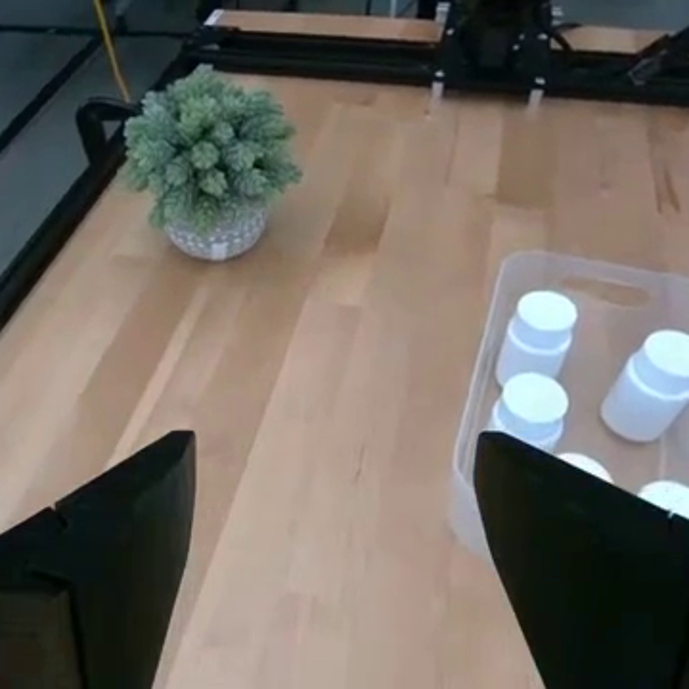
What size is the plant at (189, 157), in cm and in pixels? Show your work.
Actual size ≈ 14.1 cm
Edge pixels: (133, 187), (283, 109)
Size in the image = √((283 - 133)² + (187 - 109)²) = 169 px
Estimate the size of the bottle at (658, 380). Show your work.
Actual size ≈ 7.9 cm
Edge pixels: (625, 436), (686, 335)
Size in the image = √((686 - 625)² + (436 - 335)²) = 118 px
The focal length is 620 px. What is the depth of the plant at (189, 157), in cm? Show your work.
Distance = focal length · actual size / size in the image = 620 · 14.1 / 169 = 51.7 cm
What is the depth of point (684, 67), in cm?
69.0
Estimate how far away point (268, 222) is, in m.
0.608
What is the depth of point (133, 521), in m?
0.074
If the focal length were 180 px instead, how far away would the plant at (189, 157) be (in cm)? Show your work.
Distance = focal length · actual size / size in the image = 180 · 14.1 / 169 = 15.0 cm
